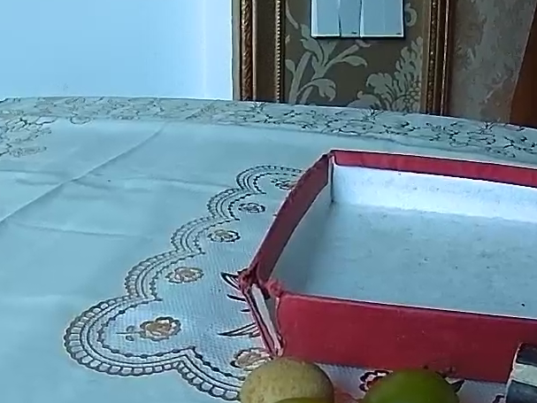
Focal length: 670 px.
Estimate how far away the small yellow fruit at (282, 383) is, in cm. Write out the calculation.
Physical size ~ 3.0 cm
Edge pixels: (239, 392), (327, 375)
Apparent size = sqrt((327 - 239)**2 + (392 - 375)**2) = 90 px
Depth = focal length * physical size / apparent size = 670 * 3.0 / 90 = 22.3 cm
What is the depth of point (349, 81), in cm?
102.6
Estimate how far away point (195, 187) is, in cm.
44.7
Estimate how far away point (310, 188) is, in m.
0.37
